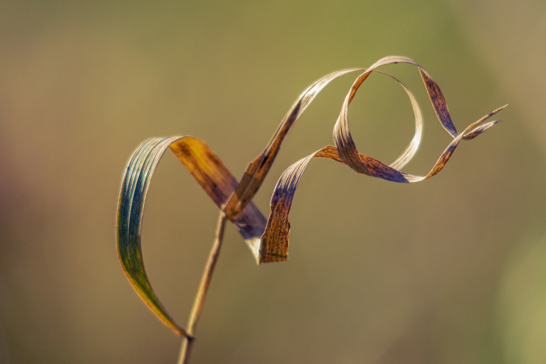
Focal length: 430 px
closer to viewer the surface at x=214, y=170 vs the dried grass blade at pixel x=358, y=159: The dried grass blade at pixel x=358, y=159
depth to the brown leaf at pixel x=137, y=199: 0.091 m
range to the curled leaf ribbon at pixel x=253, y=177: 0.098 m
nearer of the surface at x=210, y=175 and the surface at x=137, y=177: The surface at x=137, y=177
the surface at x=270, y=252 z-depth: 0.093 m
the dried grass blade at pixel x=358, y=159 to the curled leaf ribbon at pixel x=253, y=177 dist: 0.024 m
d(the surface at x=137, y=177, the brown leaf at pixel x=137, y=199): 0.005 m
